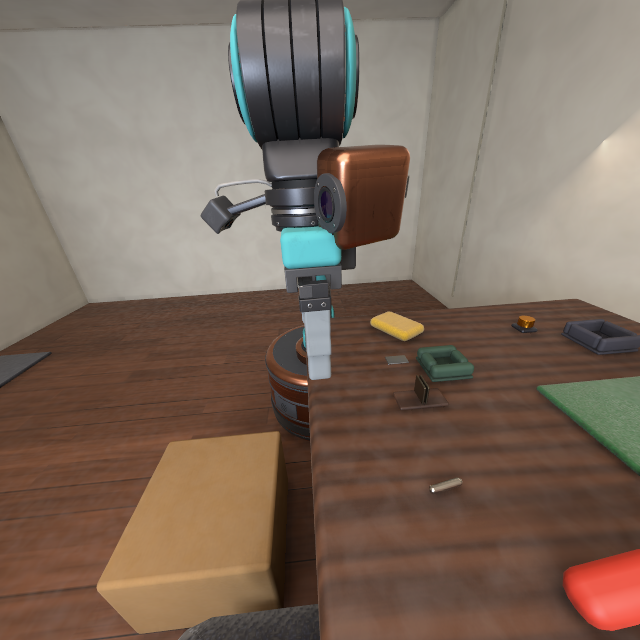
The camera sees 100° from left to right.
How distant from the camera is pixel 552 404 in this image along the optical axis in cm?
54.0

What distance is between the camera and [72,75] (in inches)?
99.68

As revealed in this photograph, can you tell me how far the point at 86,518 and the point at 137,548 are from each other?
638mm

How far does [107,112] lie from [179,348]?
253.2cm

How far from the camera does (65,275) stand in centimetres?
319.7

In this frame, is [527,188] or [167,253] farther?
[167,253]

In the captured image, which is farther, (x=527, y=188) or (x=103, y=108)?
(x=103, y=108)

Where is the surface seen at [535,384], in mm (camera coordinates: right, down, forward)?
(484, 145, 595)

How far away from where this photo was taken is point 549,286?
63.79 inches

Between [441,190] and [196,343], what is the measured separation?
9.413 feet

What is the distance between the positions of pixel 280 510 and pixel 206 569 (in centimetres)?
28.4

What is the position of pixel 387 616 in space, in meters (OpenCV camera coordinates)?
(0.073, 0.321, 0.287)

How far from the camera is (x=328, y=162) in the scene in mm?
181

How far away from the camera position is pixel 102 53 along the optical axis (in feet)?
8.141

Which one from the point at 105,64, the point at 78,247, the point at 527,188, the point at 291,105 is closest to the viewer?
the point at 291,105

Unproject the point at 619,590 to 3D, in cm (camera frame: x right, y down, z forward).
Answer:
(29.0, 26.2, 25.6)

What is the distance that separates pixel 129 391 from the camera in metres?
1.850

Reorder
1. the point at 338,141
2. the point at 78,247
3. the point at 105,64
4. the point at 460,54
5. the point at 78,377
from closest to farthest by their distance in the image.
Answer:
the point at 338,141, the point at 78,377, the point at 460,54, the point at 105,64, the point at 78,247

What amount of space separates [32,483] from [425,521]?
6.069 ft

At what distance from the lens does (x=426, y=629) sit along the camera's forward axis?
0.277 m

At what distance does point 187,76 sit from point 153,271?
2.108 meters

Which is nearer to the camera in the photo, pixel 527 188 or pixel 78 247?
pixel 527 188

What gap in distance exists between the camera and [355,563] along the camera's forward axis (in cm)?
32.8
